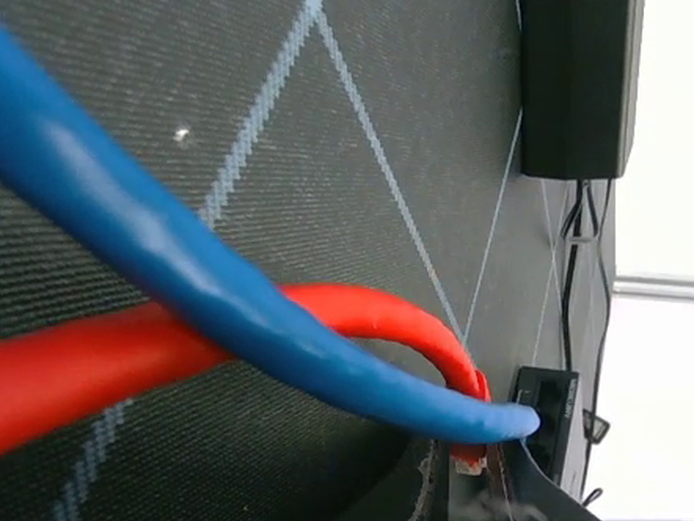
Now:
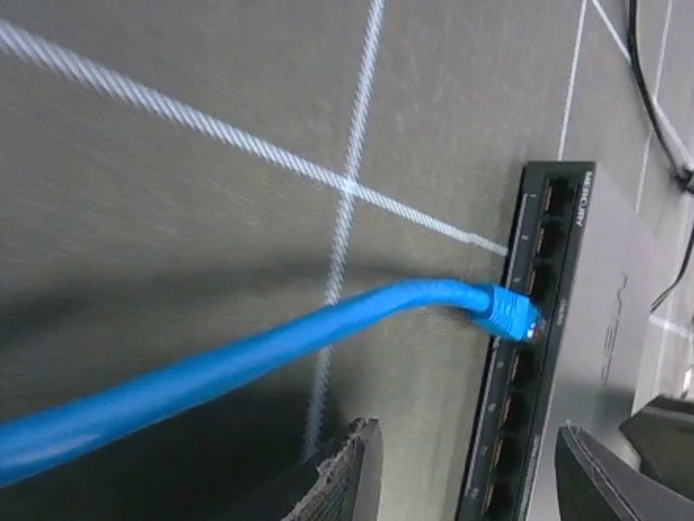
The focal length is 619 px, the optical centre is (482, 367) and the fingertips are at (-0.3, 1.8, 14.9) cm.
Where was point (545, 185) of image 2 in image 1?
[537, 385]
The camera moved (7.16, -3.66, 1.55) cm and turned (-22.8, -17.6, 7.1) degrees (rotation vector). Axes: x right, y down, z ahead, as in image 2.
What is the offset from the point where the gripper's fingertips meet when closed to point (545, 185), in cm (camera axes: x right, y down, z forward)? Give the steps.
Same point in image 1: (537, 385)
Lens distortion: small
Without the rotation = (537, 385) rotated by (22.8, 17.6, -7.1) degrees = (741, 95)
Disparity in x = 741 - 545 = 196 px
Pixels from centre = 741 - 482 = 259 px
Depth = (focal length × move right - pixels from centre × move ahead) / disparity = (619 × 7.16 - 259 × 1.55) / 196 = (4432.04 - 401.45) / 196 = 4030.59 / 196 = 20.6 cm
Right of the camera = (x - centre x) × depth / focal length = (545 - 482) × 20.6 / 619 = 2.1 cm
Down from the camera = (y - centre y) × depth / focal length = (185 - 367) × 20.6 / 619 = -6.1 cm
Offset = (right, down, depth) - fingertips = (2.1, -6.1, 20.6) - (-0.3, 1.8, 14.9) = (2.4, -7.9, 5.7) cm
Between the fingers? no
